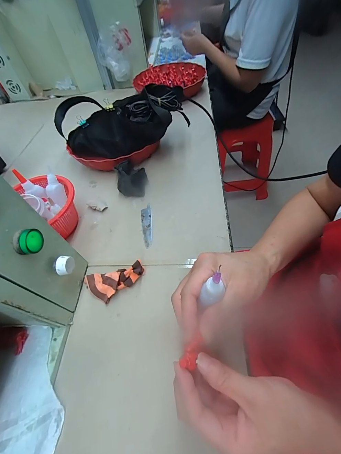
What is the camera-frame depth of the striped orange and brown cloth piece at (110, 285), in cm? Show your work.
Edge pixels: (86, 286), (144, 269)
Actual size across the line of sight ≈ 9.5 cm
Size in the image = √((144 − 86)² + (286 − 269)²) = 60 px
Focal length ≈ 210 px
Depth = focal length × actual size / size in the image = 210 × 9.5 / 60 = 33.2 cm
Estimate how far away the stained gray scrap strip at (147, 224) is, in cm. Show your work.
Edge pixels: (145, 208), (148, 248)
Actual size across the line of sight ≈ 7.8 cm
Size in the image = √((148 − 145)² + (248 − 208)²) = 40 px
Depth = focal length × actual size / size in the image = 210 × 7.8 / 40 = 41.0 cm
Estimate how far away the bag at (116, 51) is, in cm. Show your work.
Edge pixels: (118, 21), (118, 82)
Actual size across the line of sight ≈ 21.1 cm
Size in the image = 82 − 21 = 61 px
Depth = focal length × actual size / size in the image = 210 × 21.1 / 61 = 72.6 cm
